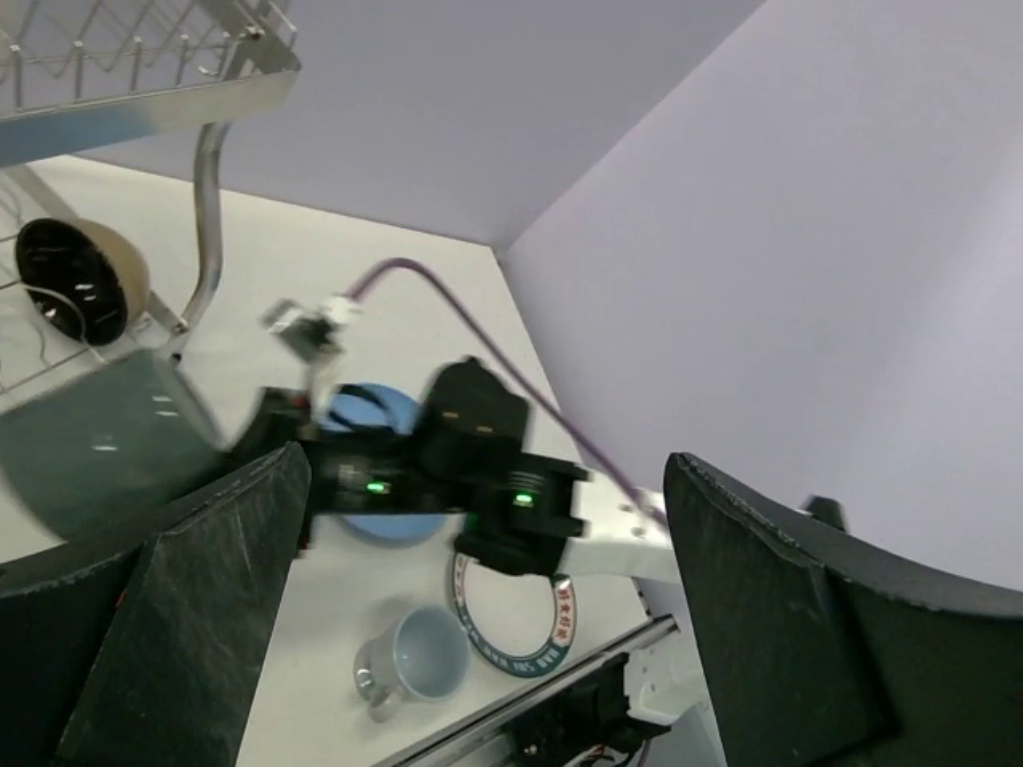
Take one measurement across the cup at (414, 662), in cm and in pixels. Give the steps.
True size ~ 12.0 cm
Edges: (359, 690), (466, 636)
Size in pixels = sqrt((466 - 359)**2 + (690 - 636)**2) = 120 px
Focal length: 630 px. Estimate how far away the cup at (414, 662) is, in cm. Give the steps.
Distance from the camera = focal length * true size / size in pixels = 630 * 12.0 / 120 = 63.0 cm
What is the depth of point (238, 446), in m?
0.394
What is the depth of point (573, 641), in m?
0.801
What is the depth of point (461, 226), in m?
1.080
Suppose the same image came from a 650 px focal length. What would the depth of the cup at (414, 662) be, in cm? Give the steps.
Distance from the camera = focal length * true size / size in pixels = 650 * 12.0 / 120 = 65.0 cm
